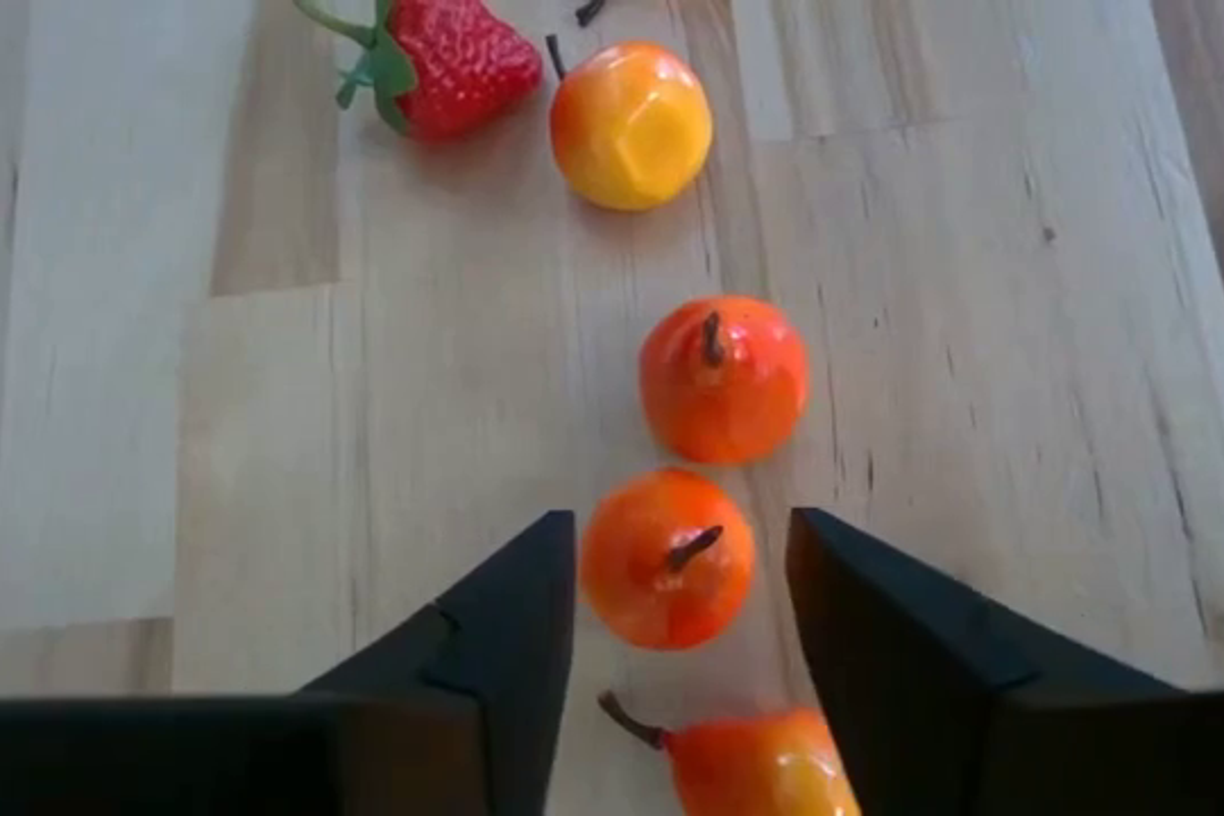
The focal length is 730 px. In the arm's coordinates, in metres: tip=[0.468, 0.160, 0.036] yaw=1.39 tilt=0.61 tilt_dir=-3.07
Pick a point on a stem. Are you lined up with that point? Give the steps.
Stem: at (651, 735)
Where the gripper would land if lowered straight down: (701, 538)
Gap right in the image ≈ -0.011 m
Gap up in the image ≈ -0.036 m
Image right, in the arm's axes = (cos(yaw), sin(yaw)) = (cos(1.39), sin(1.39)) = (0.180, 0.984)
Image up, in the arm's axes = (-sin(yaw), cos(yaw)) = (-0.984, 0.180)
Move = gap right × image right + gap up × image up = -0.011 × (0.180, 0.984) + (-0.036) × (-0.984, 0.180) = (0.033, -0.017) m
Target = tip + move = (0.468, 0.160) + (0.033, -0.017) = (0.501, 0.143) m
Distance to move = √(0.033² + (-0.017)²) = 0.037 m
Lined up (within 0.02 m)? 0.037 ≥ 0.02, so no
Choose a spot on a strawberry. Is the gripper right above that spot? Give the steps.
Strawberry: at (445, 66)
Where the gripper would land if lowered straight down: (701, 538)
Gap right in the image ≈ -0.047 m
Gap up in the image ≈ 0.091 m
Image right, in the arm's axes = (cos(yaw), sin(yaw)) = (cos(1.39), sin(1.39)) = (0.180, 0.984)
Image up, in the arm's axes = (-sin(yaw), cos(yaw)) = (-0.984, 0.180)
Move = gap right × image right + gap up × image up = -0.047 × (0.180, 0.984) + 0.091 × (-0.984, 0.180) = (-0.098, -0.030) m
Target = tip + move = (0.468, 0.160) + (-0.098, -0.030) = (0.370, 0.130) m
Distance to move = √((-0.098)² + (-0.030)²) = 0.102 m
Lined up (within 0.02 m)? 0.102 ≥ 0.02, so no
